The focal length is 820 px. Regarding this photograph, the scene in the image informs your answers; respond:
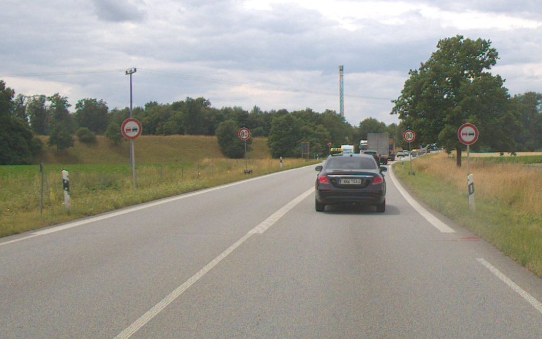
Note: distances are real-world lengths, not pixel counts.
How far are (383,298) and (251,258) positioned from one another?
3499 mm

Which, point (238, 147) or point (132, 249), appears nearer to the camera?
point (132, 249)

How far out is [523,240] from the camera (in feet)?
42.6

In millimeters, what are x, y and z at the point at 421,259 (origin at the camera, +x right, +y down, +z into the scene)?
(2112, 1211, 11490)

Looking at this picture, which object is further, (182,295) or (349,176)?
(349,176)

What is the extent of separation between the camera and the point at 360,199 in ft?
64.7

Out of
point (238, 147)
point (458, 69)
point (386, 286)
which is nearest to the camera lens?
point (386, 286)

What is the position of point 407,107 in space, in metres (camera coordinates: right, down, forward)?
(12.40, -5.39, 74.32)

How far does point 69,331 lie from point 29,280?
9.57ft

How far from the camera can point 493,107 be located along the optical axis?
73.1 meters

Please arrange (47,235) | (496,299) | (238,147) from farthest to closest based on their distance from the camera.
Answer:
(238,147) > (47,235) > (496,299)

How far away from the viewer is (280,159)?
6953cm

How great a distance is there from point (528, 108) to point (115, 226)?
6401 centimetres

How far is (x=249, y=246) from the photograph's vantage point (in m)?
13.2

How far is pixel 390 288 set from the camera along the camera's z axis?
913cm

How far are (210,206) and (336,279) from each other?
547 inches

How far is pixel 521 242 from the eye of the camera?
12.0m

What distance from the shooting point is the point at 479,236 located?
570 inches

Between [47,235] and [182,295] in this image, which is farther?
[47,235]

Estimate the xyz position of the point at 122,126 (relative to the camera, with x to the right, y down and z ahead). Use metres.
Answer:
(-5.28, -1.47, 30.40)

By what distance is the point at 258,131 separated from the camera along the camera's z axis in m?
53.6

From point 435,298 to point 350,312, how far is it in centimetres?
116

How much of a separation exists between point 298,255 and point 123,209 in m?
11.2
